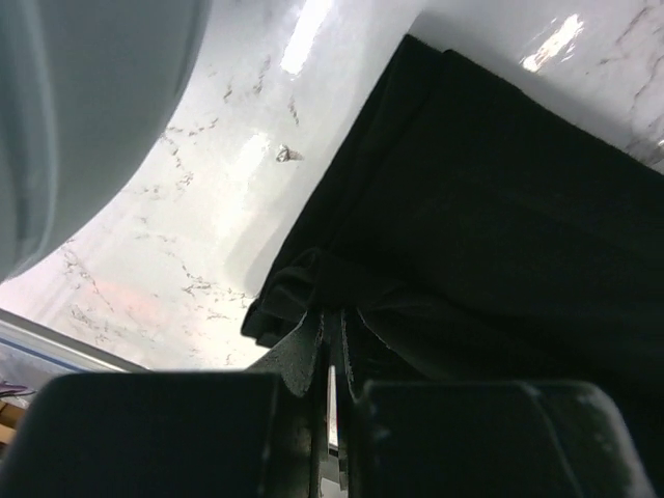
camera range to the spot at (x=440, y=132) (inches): 4.3
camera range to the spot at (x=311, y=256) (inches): 6.4
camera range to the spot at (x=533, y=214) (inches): 4.9
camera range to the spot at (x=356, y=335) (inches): 4.0
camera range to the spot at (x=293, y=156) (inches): 5.4
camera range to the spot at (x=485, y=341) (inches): 7.1
